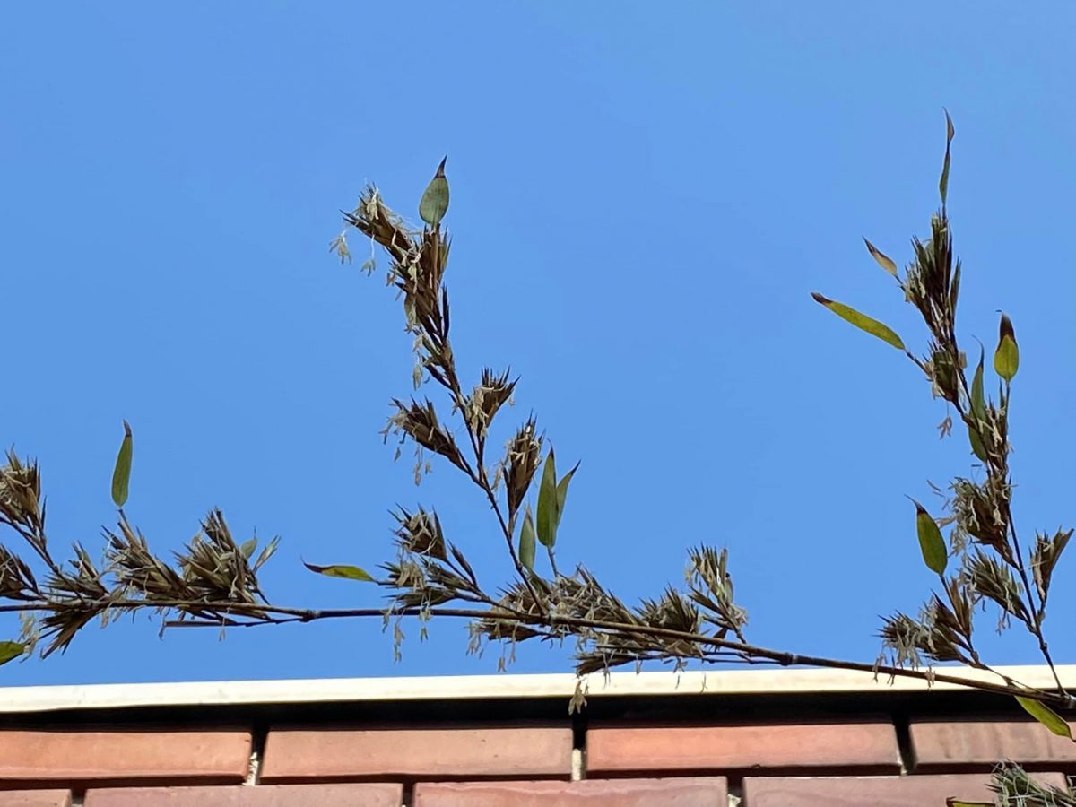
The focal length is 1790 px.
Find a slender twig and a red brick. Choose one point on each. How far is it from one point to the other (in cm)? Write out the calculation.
Slender twig: pixel (550, 622), depth ≈ 95.1 cm
Red brick: pixel (416, 752), depth ≈ 116.5 cm
Difference across the image ≈ 14.0 cm
Depth difference = 116.5 − 95.1 = 21.4 cm
Distance = √(difference across the image² + depth difference²) = √(14.0² + 21.4²) = 25.6 cm
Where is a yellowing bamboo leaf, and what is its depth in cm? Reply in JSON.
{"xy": [861, 321], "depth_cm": 97.3}
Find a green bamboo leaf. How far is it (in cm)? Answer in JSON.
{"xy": [978, 410], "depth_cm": 95.2}
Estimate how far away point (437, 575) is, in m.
0.96
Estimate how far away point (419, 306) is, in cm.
96.3
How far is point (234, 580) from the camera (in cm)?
96.4
